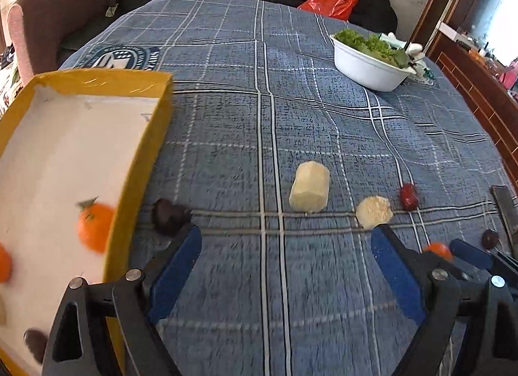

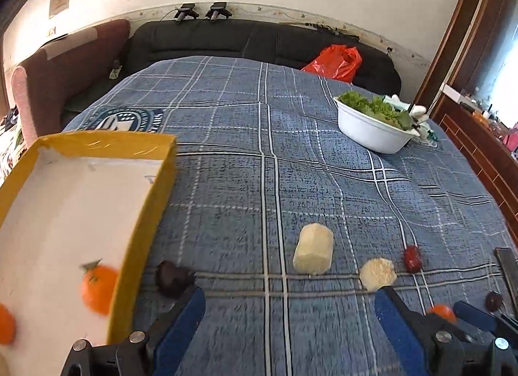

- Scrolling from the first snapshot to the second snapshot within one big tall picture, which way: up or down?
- Up.
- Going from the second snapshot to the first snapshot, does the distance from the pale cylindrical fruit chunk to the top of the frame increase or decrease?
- Decrease.
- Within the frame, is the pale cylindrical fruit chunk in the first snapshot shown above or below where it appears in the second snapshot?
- Above.
